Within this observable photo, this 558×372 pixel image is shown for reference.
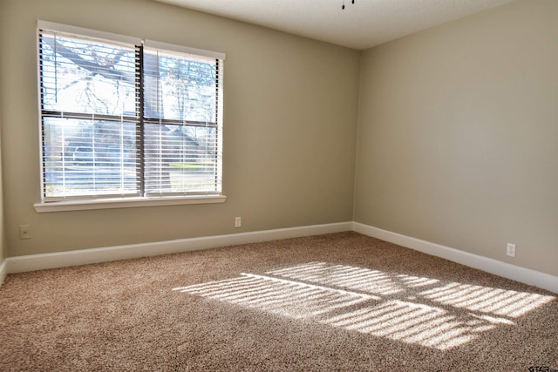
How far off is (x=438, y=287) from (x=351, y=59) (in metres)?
3.24

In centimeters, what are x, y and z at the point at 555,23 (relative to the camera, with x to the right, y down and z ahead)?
(233, -137, 282)

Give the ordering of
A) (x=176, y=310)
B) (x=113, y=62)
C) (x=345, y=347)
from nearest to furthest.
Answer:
(x=345, y=347)
(x=176, y=310)
(x=113, y=62)

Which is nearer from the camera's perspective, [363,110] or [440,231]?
[440,231]

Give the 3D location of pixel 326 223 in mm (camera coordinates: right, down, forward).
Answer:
(674, 532, 4766)

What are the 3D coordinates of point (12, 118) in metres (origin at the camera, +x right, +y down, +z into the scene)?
(-2.27, -0.57, 2.87)

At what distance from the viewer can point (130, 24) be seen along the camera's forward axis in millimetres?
3266

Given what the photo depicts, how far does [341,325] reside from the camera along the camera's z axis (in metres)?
2.22

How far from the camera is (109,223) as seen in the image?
3318mm

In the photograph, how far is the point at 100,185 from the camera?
3.25 metres

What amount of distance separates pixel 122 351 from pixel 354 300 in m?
1.63

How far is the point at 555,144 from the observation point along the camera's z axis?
2.86 metres

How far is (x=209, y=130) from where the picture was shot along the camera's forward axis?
379 centimetres

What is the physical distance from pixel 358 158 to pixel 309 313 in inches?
117

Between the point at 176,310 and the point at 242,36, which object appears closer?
the point at 176,310

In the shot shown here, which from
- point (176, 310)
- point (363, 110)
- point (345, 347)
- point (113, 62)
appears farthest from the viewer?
point (363, 110)

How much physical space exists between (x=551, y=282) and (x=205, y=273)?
3038mm

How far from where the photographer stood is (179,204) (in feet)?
12.0

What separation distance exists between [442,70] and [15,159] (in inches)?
170

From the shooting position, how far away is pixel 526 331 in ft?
7.20

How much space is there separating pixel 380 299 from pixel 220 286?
130cm

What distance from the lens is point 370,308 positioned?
247 centimetres

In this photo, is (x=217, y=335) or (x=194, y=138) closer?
(x=217, y=335)
